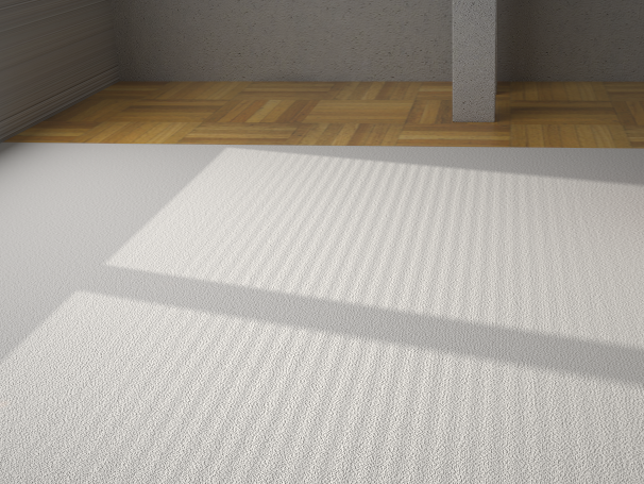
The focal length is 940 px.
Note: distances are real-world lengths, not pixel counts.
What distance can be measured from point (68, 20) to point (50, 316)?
2822 mm

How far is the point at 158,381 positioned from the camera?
2.24m

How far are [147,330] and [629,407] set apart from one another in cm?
122

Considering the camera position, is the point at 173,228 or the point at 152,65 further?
the point at 152,65

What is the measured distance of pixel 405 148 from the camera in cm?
401

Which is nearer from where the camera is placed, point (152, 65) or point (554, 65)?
point (554, 65)

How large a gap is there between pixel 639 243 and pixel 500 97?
2118 mm

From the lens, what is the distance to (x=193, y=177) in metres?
3.76

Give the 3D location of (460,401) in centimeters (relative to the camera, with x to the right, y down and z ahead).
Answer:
(31, 35, 208)

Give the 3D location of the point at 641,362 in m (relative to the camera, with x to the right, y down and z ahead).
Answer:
(0.75, 0.28, 2.20)

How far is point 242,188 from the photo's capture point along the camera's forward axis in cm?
359

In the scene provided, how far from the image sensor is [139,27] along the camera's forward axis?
552 cm

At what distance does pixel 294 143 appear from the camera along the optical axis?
418 cm

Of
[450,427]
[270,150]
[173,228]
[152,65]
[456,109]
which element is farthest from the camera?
[152,65]

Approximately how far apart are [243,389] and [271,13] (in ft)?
11.7

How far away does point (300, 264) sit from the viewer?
9.39 ft

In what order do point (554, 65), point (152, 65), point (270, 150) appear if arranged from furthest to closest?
point (152, 65), point (554, 65), point (270, 150)

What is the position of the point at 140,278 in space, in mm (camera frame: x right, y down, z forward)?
(-534, 105, 2825)

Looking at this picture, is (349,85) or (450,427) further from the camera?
(349,85)

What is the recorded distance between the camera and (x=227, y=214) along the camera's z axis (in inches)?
131

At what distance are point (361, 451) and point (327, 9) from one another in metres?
3.78

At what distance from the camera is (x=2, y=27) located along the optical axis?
4366 mm

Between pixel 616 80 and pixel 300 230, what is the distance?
2749 mm
